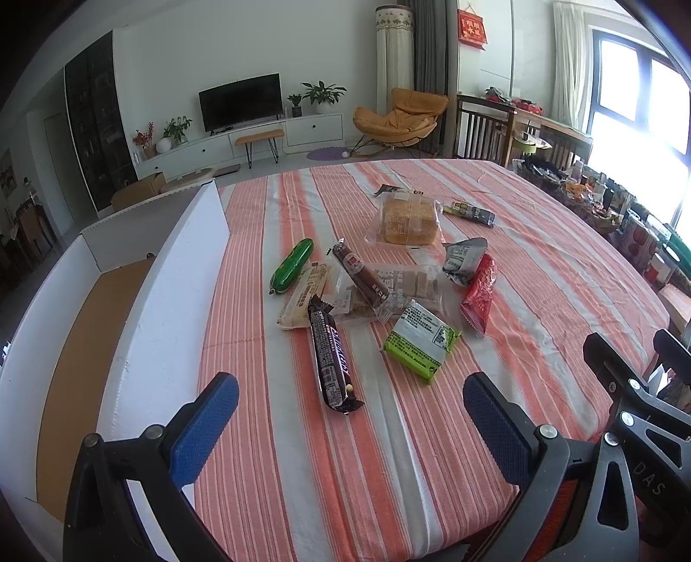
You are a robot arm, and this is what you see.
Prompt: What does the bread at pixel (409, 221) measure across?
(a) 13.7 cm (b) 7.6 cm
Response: (b)

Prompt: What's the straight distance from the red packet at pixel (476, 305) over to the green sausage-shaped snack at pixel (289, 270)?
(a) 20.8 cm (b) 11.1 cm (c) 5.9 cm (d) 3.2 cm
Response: (a)

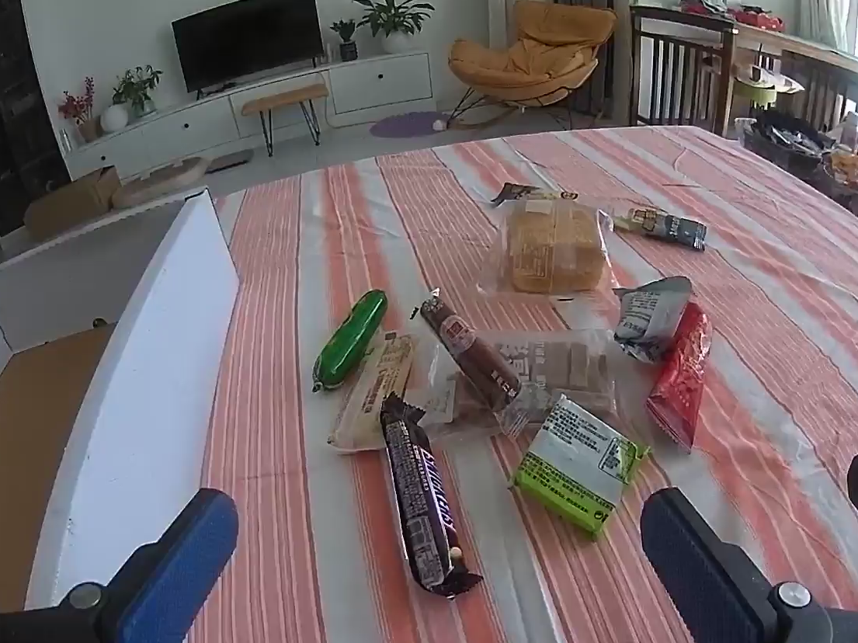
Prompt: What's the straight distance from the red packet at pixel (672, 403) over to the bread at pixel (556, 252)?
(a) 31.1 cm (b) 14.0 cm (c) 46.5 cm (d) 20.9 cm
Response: (b)

